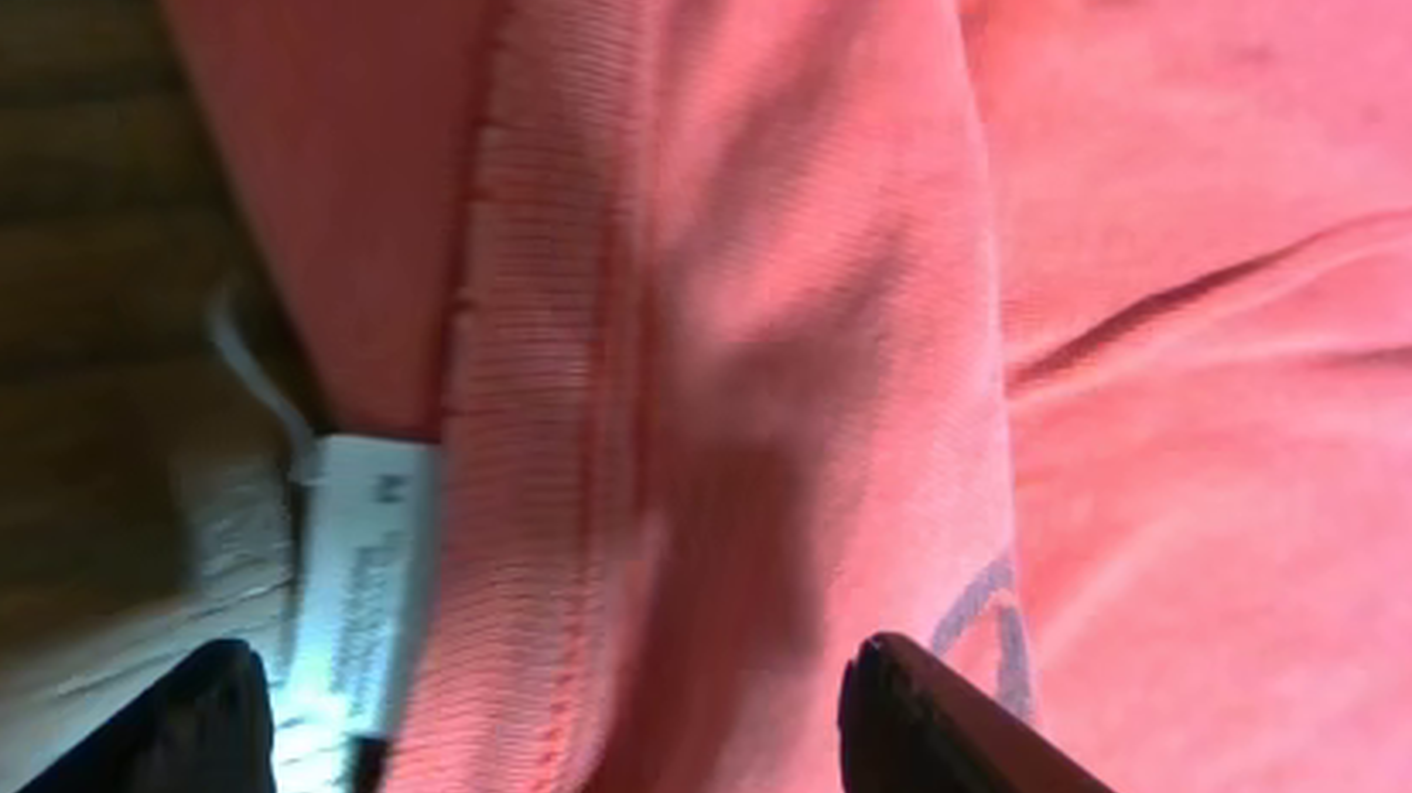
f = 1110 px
Along the image's vertical axis, the red fabric at (904, 80) is displaced from the white neck tag in this direction: up.
Horizontal move in the image needed to bring the white neck tag to the red fabric at (904, 80): right.
